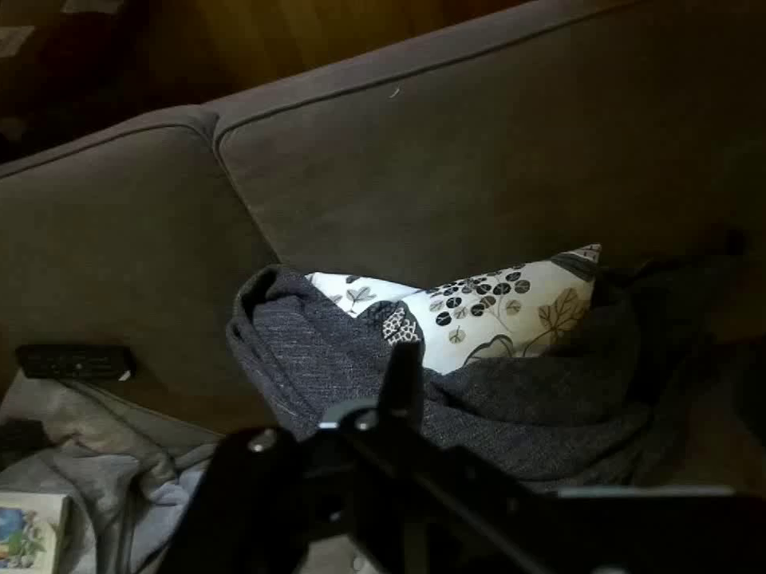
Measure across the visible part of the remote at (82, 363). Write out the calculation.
Physical span ≈ 17.1 cm
Edge pixels: (18, 362), (132, 364)
Span in the image = sqrt((132 - 18)^2 + (364 - 362)^2) = 114 px
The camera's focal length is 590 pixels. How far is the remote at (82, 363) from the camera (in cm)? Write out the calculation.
Depth = focal length * physical span / span in the image = 590 * 17.1 / 114 = 88.5 cm
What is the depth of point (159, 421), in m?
1.02
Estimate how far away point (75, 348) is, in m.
0.91
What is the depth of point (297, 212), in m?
0.84
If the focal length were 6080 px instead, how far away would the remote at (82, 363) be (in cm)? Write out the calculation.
Depth = focal length * physical span / span in the image = 6080 * 17.1 / 114 = 912.0 cm
